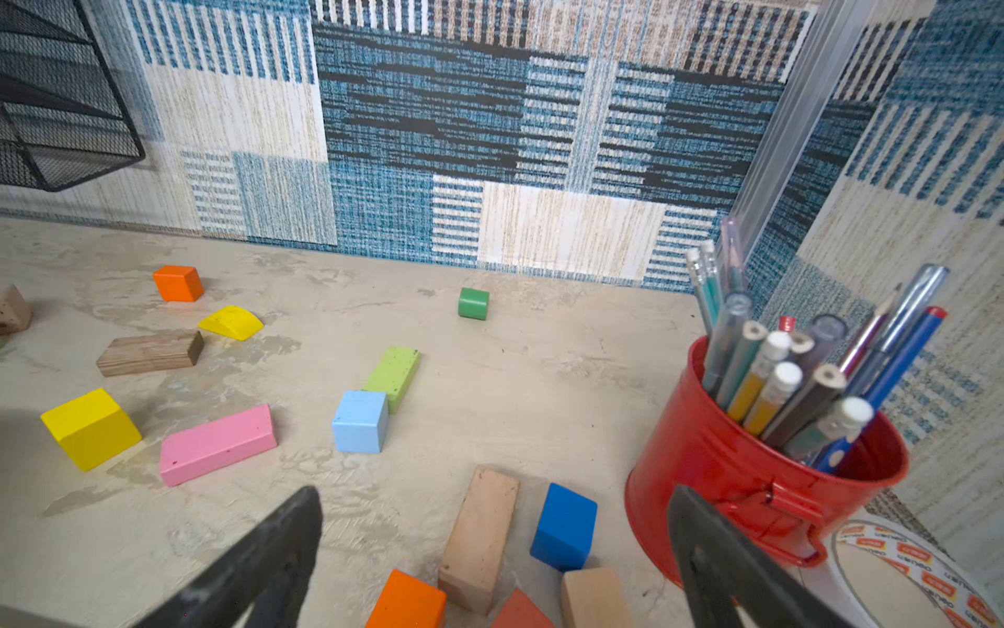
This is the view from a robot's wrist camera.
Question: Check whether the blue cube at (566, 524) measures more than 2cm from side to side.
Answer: yes

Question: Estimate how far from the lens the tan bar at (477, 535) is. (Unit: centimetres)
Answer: 19.2

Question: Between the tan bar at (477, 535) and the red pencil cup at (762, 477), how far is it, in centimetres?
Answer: 14.0

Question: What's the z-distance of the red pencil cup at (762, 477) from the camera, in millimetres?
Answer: 155

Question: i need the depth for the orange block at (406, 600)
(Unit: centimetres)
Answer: 16.6

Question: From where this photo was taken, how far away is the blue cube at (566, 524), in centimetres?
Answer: 20.1

